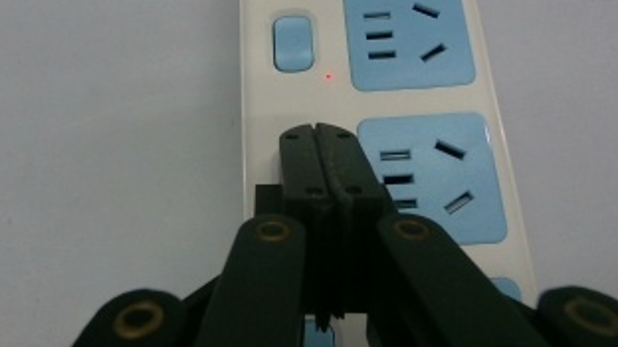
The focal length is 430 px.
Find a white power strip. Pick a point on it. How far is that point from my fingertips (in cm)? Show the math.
Where the fingertips would meet: at (316, 159), depth ~ 11.4 cm
White power strip: at (365, 62), depth ~ 12.1 cm
Ahead = object depth - fingertip depth = 12.1 - 11.4 = 0.7 cm
Right of the fingertips ~ 1.5 cm
Down from the fingertips ~ -2.7 cm
Distance = sqrt(ahead**2 + right**2 + down**2) = sqrt(0.7**2 + 1.5**2 + (-2.7)**2) = 3.2 cm
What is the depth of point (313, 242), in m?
0.077
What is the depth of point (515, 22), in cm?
15.4
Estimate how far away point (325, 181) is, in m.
0.081
